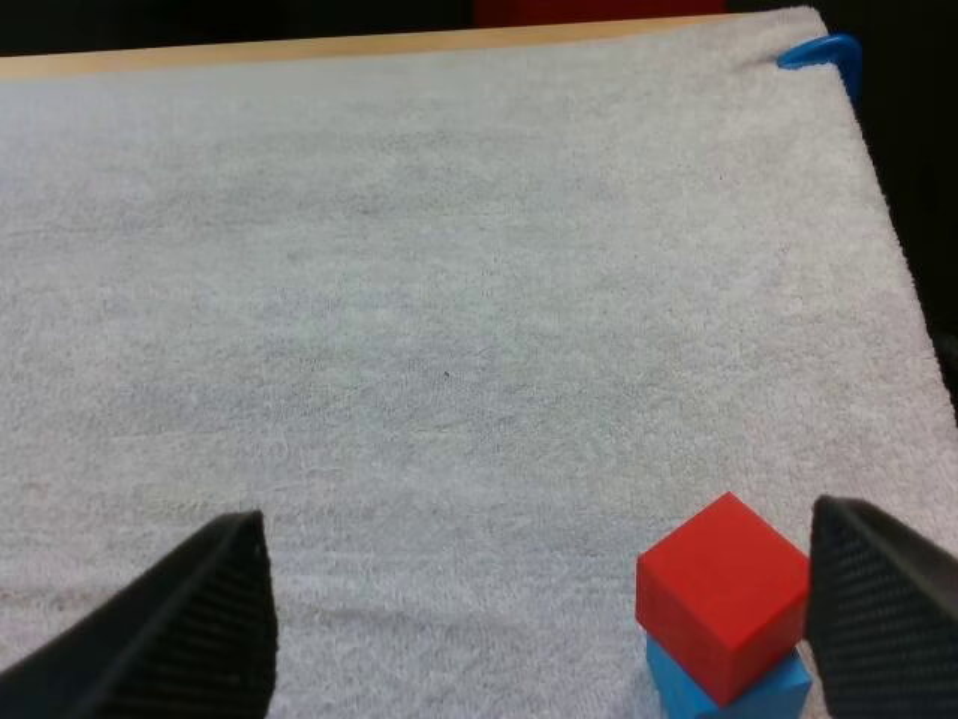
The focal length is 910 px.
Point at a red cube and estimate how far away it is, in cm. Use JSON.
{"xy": [723, 584], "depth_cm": 26.6}
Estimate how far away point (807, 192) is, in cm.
52.1
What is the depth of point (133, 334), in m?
0.497
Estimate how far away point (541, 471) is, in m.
0.401
